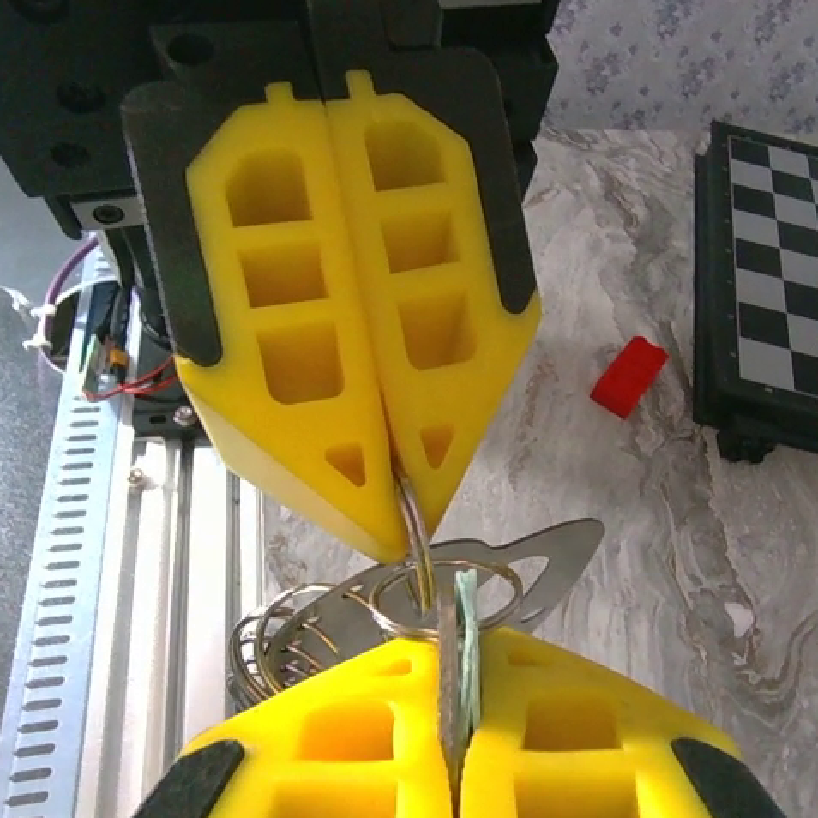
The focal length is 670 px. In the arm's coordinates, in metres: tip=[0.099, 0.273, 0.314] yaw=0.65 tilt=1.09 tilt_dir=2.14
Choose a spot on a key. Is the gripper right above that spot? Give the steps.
Key: pixel (462, 643)
Spot straight below the gripper: below the image
Offset right in the image ≈ -0.002 m
Offset up in the image ≈ -0.003 m
Image right, in the arm's axes = (cos(yaw), sin(yaw)) = (cos(0.65), sin(0.65)) = (0.796, 0.605)
Image up, in the arm's axes = (-sin(yaw), cos(yaw)) = (-0.605, 0.796)
Move = offset right · image right + offset up · image up = -0.002 · (0.796, 0.605) + (-0.003) · (-0.605, 0.796) = (0.000, -0.004) m
Goal = tip + move = (0.099, 0.273) + (0.000, -0.004) = (0.099, 0.269) m
Distance to move = √(0.000² + (-0.004)²) = 0.004 m
Lined up (within 0.02 m)? 0.004 < 0.02, so yes
